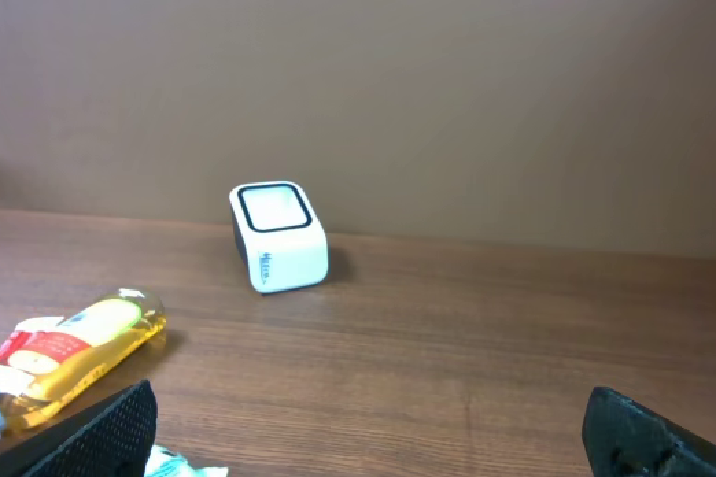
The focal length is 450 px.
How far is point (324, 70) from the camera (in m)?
0.54
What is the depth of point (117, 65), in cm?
55.7
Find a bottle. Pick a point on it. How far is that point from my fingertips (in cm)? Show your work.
Where the fingertips would meet: at (369, 408), depth ≈ 9.5 cm
Bottle: at (37, 376), depth ≈ 30.1 cm
Ahead = object depth - fingertip depth = 30.1 - 9.5 = 20.6 cm
Right of the fingertips ≈ -22.7 cm
Down from the fingertips ≈ 5.5 cm
Distance = √(ahead² + right² + down²) = √(20.6² + (-22.7)² + 5.5²) = 31.1 cm
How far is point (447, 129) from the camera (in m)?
0.56
